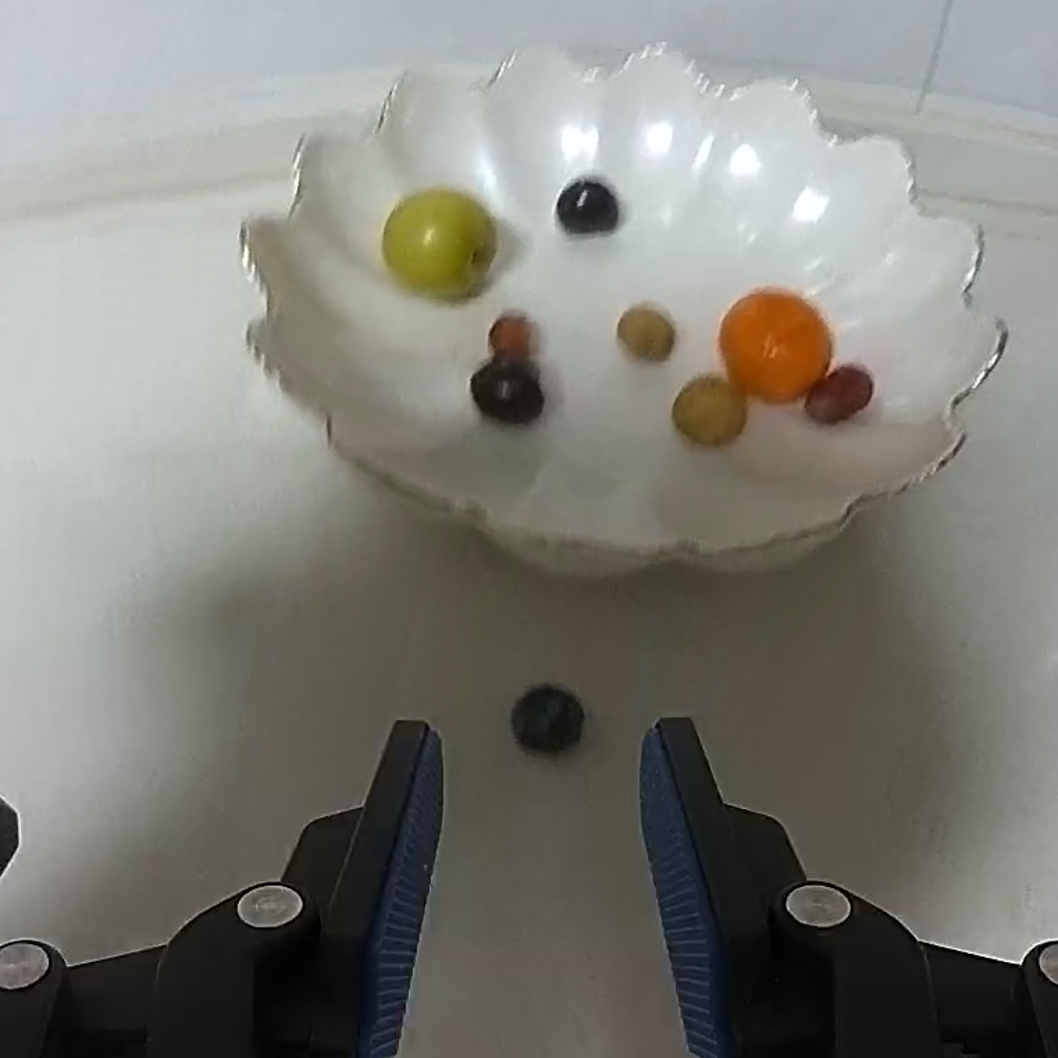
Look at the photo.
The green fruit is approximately 4.7 cm in width.
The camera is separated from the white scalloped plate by 37.8 cm.
